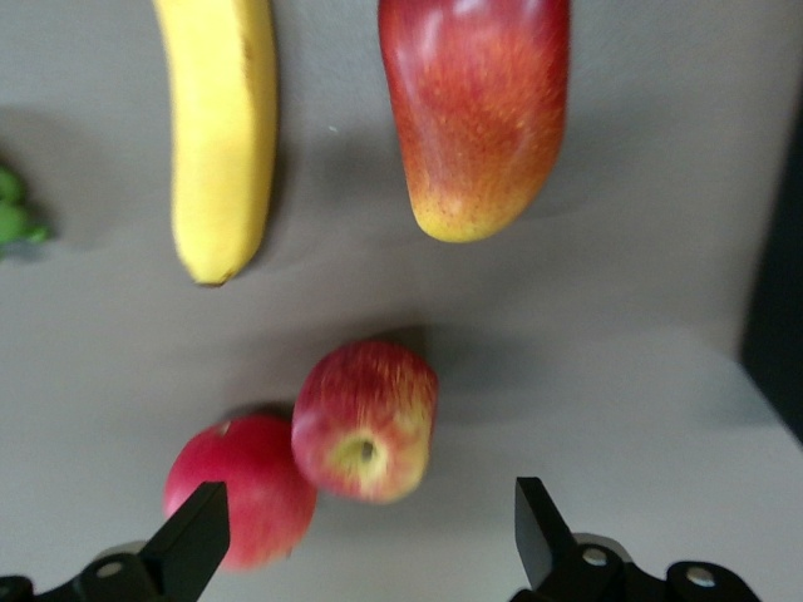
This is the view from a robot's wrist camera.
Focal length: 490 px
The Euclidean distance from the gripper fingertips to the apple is 0.04 m.
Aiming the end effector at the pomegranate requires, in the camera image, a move down.
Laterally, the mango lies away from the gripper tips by 0.03 m right.
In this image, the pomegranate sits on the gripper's left.
